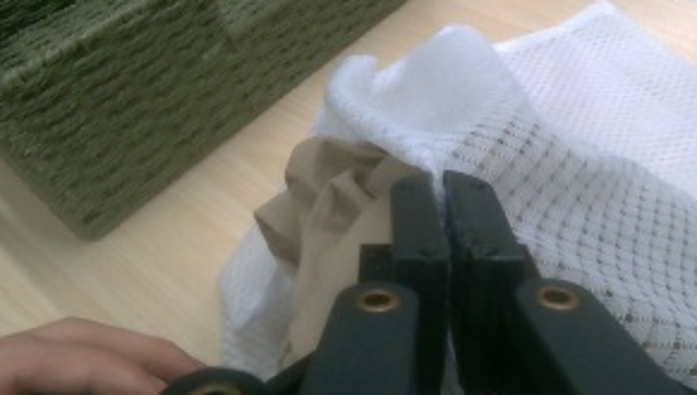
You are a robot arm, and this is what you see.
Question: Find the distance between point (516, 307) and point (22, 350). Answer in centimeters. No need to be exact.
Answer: 16 cm

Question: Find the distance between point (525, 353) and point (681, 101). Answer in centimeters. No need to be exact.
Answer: 37 cm

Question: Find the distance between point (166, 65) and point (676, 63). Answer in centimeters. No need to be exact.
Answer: 36 cm

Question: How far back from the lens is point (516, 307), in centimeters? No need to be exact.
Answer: 7 cm

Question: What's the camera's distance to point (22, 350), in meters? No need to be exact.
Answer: 0.17 m

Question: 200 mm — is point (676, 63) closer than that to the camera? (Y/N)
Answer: N

